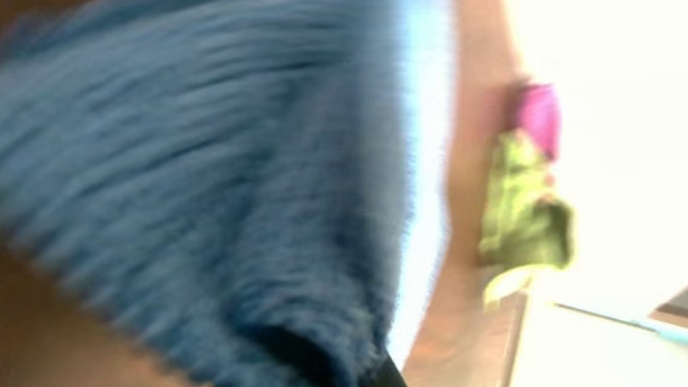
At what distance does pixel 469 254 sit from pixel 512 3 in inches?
10.59

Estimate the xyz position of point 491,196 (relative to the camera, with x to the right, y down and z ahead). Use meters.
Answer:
(0.165, 0.004, 0.449)

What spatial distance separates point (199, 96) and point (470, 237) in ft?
1.189

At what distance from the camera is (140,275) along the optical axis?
4.13 inches

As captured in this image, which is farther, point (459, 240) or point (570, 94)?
point (570, 94)

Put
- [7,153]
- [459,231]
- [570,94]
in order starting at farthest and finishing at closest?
[570,94], [459,231], [7,153]

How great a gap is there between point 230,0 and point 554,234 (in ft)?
1.282

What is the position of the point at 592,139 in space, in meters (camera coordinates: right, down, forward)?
(0.371, -0.081, 0.601)

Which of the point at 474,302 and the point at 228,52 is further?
the point at 474,302

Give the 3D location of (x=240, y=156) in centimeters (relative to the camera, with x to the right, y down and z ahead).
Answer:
(-3.3, -1.2, 12.5)

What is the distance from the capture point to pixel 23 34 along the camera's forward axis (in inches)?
3.13

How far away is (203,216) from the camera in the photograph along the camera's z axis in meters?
0.116

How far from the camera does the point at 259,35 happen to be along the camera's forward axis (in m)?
0.132

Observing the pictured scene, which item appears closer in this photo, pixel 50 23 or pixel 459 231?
pixel 50 23

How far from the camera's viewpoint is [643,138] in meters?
0.570

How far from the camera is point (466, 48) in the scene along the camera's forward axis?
1.054 feet

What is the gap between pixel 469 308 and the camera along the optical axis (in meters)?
0.476

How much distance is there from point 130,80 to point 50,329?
6.3cm

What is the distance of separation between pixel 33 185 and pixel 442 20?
258 millimetres

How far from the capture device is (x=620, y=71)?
0.477 meters

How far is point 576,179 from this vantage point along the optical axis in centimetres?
71.0

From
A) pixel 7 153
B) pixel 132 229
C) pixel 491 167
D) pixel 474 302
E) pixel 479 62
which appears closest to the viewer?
pixel 7 153
